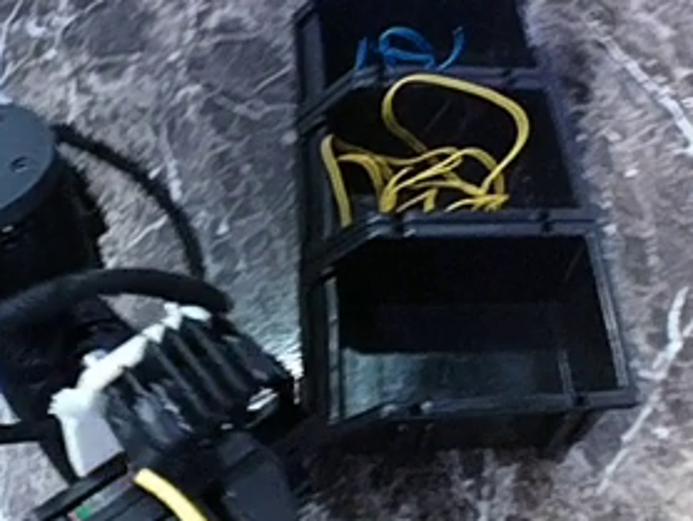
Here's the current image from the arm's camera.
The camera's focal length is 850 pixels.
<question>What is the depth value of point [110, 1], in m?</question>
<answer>0.705 meters</answer>
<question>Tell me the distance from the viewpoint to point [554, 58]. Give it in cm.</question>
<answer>69.8 centimeters</answer>
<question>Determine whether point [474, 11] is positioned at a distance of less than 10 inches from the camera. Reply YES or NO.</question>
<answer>NO</answer>
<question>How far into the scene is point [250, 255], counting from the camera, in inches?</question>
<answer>22.4 inches</answer>
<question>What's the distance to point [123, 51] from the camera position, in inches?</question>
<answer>26.3 inches</answer>
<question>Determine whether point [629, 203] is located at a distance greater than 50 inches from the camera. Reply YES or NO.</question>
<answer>NO</answer>
